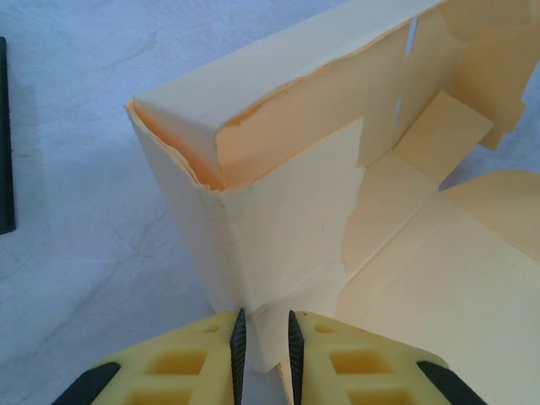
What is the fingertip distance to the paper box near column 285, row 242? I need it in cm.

2.7 cm

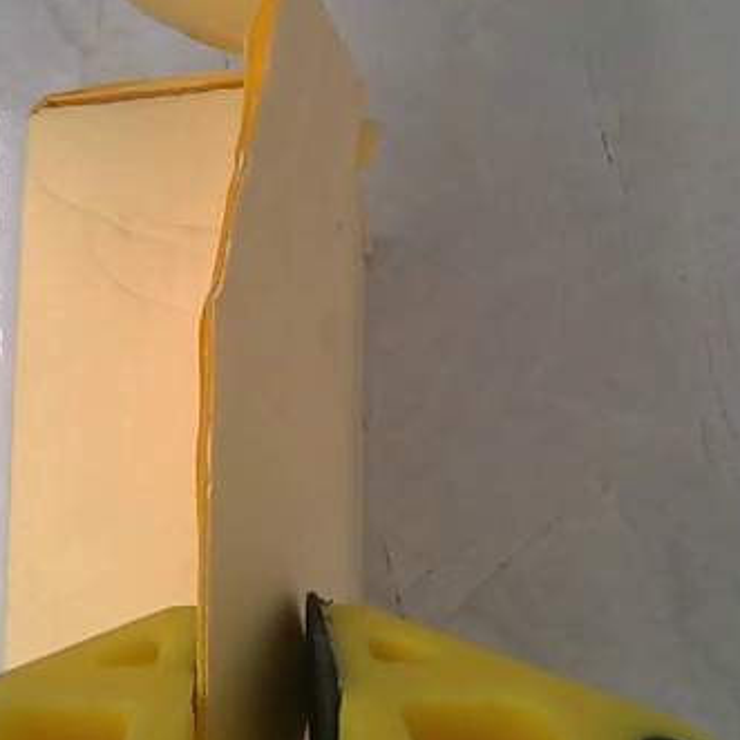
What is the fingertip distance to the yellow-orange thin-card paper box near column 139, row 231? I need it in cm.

5.4 cm

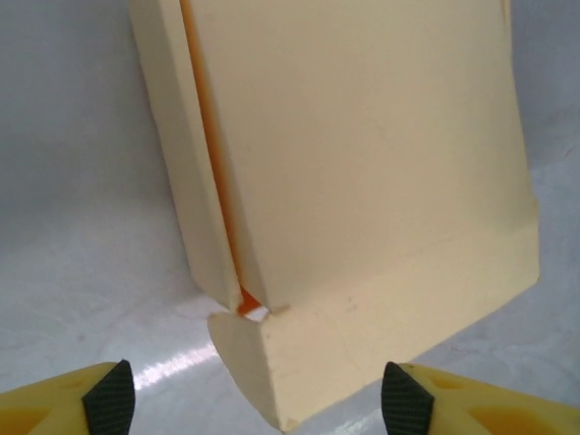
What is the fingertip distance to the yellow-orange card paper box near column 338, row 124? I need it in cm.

8.0 cm

